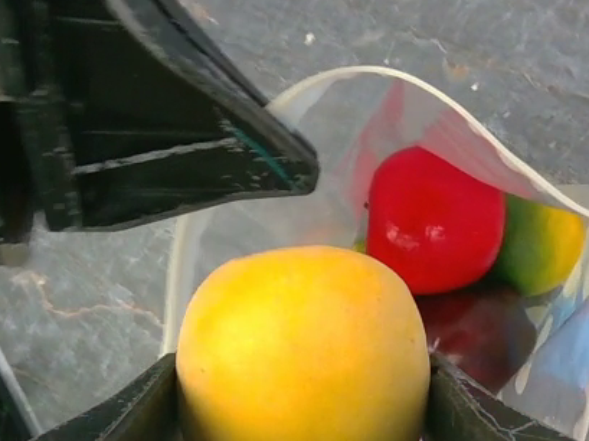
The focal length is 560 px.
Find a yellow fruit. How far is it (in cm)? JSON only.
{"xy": [304, 368], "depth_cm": 10.8}
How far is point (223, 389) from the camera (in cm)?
11.2
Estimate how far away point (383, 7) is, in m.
0.448
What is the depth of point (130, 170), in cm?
16.5
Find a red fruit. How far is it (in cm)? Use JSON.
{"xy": [435, 222], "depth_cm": 28.0}
